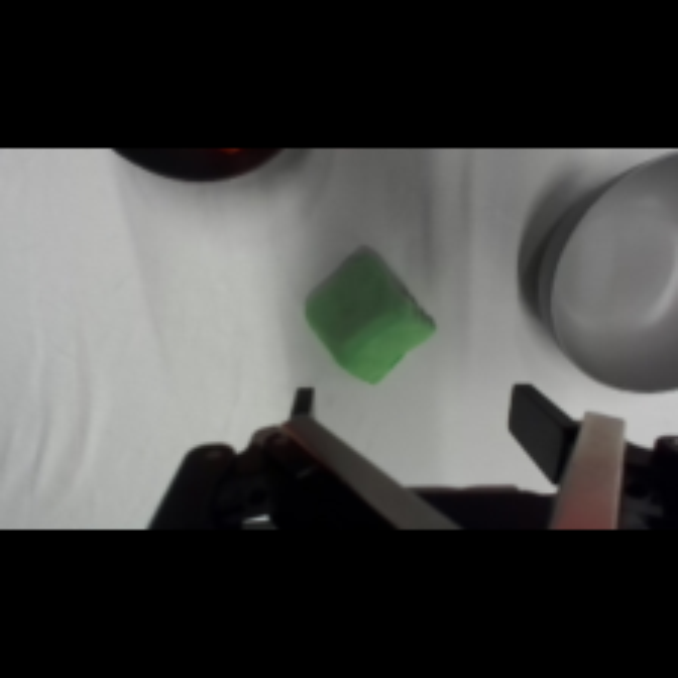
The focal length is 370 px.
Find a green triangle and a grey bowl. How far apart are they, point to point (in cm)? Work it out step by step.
Green triangle: at (367, 316), depth ≈ 29.2 cm
Grey bowl: at (612, 273), depth ≈ 31.5 cm
Difference across the image ≈ 21.6 cm
Depth difference = 31.5 − 29.2 = 2.3 cm
Total distance = √(difference across the image² + depth difference²) = √(21.6² + 2.3²) = 21.7 cm
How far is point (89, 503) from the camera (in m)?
0.39
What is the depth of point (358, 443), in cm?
37.1
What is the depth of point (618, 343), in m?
0.32
